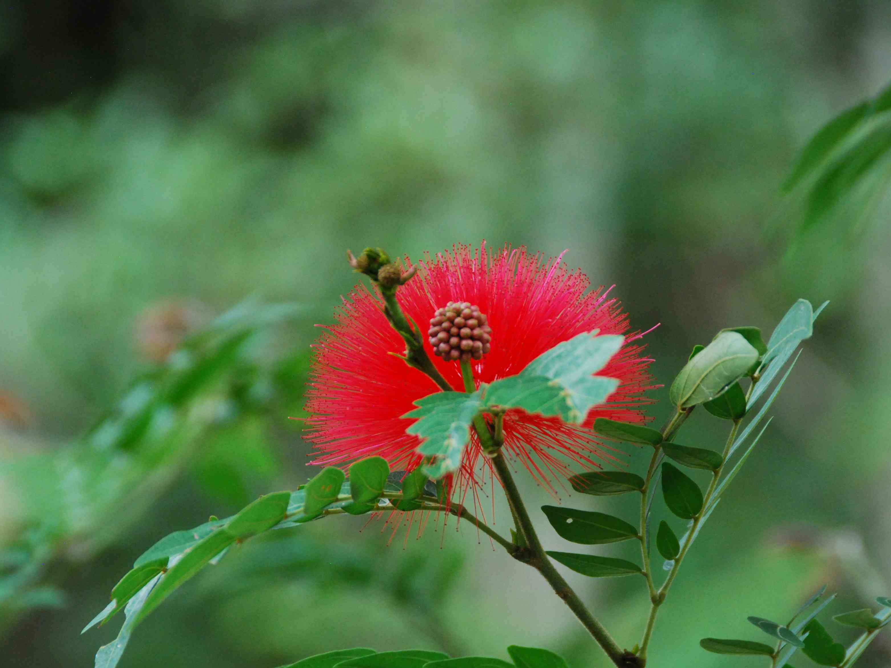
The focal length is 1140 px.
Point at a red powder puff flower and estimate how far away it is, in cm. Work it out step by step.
Pixel: (518, 338)
Edges: (309, 388), (641, 335)
Span in pixels = √((641 - 309)² + (388 - 335)²) = 336 px
Real span ≈ 7.0 cm
Depth = focal length · real span / span in pixels = 1140 · 7.0 / 336 = 23.8 cm
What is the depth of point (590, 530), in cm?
23.1
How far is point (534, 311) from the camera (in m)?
0.231
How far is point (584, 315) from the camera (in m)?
0.229
